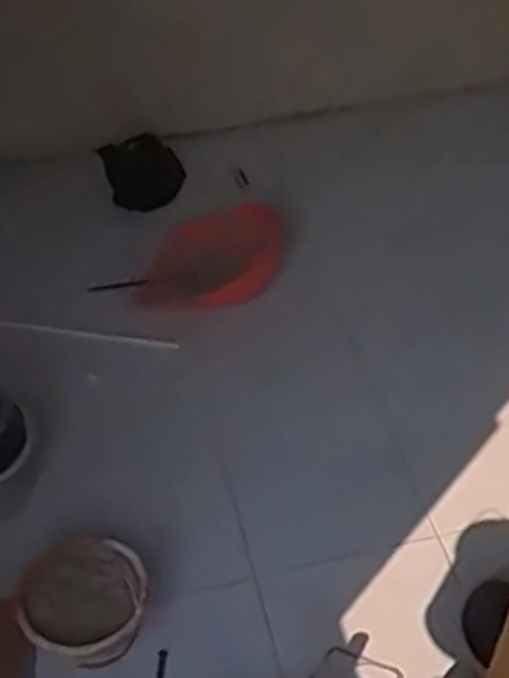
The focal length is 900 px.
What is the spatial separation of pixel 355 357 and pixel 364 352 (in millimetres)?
31

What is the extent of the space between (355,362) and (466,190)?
63.5 cm

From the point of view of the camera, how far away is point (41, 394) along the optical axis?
2.15m

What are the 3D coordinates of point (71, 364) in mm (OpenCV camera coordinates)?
(-445, 64, 2190)

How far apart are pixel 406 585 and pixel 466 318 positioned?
90.7cm

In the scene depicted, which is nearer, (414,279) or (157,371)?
(157,371)

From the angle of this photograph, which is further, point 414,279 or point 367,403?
point 414,279

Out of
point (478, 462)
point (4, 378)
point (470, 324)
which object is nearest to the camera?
point (478, 462)

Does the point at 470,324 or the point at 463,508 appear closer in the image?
the point at 463,508

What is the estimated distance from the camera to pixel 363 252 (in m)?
2.56

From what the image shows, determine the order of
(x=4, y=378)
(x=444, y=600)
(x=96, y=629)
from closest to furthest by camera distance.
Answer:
1. (x=96, y=629)
2. (x=444, y=600)
3. (x=4, y=378)

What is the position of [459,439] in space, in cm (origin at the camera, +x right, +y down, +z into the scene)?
(51.0, 24.9, 221.6)

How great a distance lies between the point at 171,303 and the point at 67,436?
0.42m

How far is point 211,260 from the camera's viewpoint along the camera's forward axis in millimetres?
2274

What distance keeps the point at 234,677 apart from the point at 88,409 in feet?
2.61

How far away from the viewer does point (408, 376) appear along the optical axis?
230.6cm

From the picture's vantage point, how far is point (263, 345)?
2.23 meters

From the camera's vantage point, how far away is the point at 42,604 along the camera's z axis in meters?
1.56

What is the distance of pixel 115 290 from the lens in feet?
7.44

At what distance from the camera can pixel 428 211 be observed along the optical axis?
2561 mm

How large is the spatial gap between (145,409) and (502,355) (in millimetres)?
933

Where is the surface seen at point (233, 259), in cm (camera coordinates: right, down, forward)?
(-5.2, -19.5, 226.1)

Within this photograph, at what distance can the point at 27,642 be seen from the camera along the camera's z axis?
152.4cm
